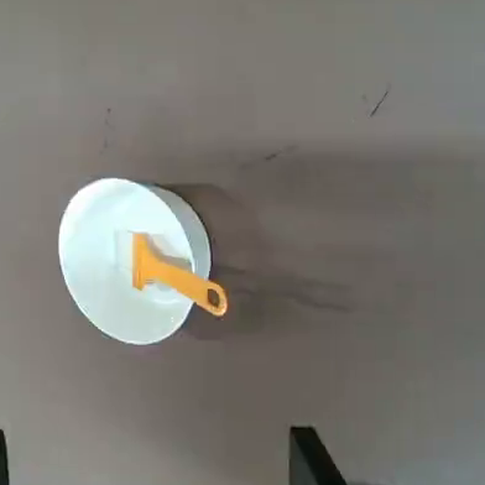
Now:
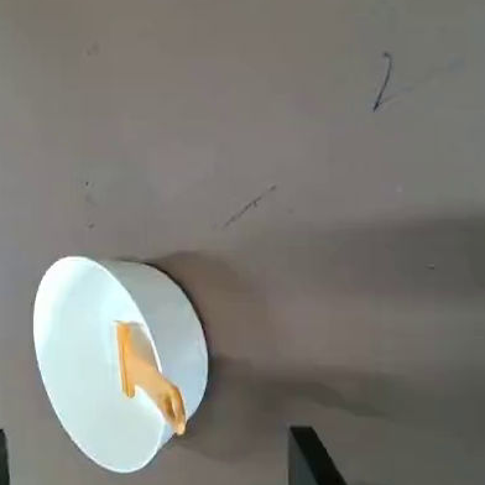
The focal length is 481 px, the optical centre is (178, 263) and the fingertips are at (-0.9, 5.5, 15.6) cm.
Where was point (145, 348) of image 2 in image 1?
[160, 254]
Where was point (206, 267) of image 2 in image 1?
[220, 199]
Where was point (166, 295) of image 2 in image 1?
[191, 217]
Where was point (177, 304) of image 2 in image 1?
[196, 224]
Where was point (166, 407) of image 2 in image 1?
[207, 299]
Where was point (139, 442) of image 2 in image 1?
[150, 323]
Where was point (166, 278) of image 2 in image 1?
[185, 203]
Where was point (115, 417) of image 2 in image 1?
[127, 303]
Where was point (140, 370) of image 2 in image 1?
[163, 270]
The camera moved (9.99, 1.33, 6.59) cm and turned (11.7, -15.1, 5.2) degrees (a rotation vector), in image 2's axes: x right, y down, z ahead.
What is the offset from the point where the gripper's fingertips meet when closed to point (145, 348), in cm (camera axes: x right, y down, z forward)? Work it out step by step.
In image 1: (160, 254)
Lens distortion: small
Without the rotation = (160, 254) rotated by (-11.7, 15.1, -5.2) degrees = (294, 351)
Disparity in x = 294 - 145 = 149 px
Pixels from centre = 294 - 178 = 116 px
Depth = (focal length * move right - pixels from centre * move ahead) / disparity = (481 * 9.99 - 116 * 6.59) / 149 = (4805.19 - 764.44) / 149 = 4040.75 / 149 = 27.1 cm
Right of the camera = (x - centre x) * depth / focal length = (145 - 178) * 27.1 / 481 = -1.9 cm
Down from the camera = (y - centre y) * depth / focal length = (348 - 263) * 27.1 / 481 = 4.8 cm
From the fingertips = (right, down, depth) - fingertips = (-1.9, 4.8, 27.1) - (-0.9, 5.5, 15.6) = (-1.0, -0.7, 11.5) cm
Would the fingertips close on that exact spot? no
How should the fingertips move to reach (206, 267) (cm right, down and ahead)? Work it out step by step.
In image 1: (220, 199)
Lens distortion: small
Without the rotation = (220, 199) rotated by (-11.7, 15.1, -5.2) degrees = (351, 288)
Disparity in x = 351 - 206 = 145 px
Pixels from centre = 351 - 178 = 173 px
Depth = (focal length * move right - pixels from centre * move ahead) / disparity = (481 * 9.99 - 173 * 6.59) / 145 = (4805.19 - 1140.07) / 145 = 3665.12 / 145 = 25.3 cm
Right of the camera = (x - centre x) * depth / focal length = (206 - 178) * 25.3 / 481 = 1.5 cm
Down from the camera = (y - centre y) * depth / focal length = (267 - 263) * 25.3 / 481 = 0.2 cm
From the fingertips = (right, down, depth) - fingertips = (1.5, 0.2, 25.3) - (-0.9, 5.5, 15.6) = (2.4, -5.3, 9.7) cm
Would the fingertips close on that exact spot? no
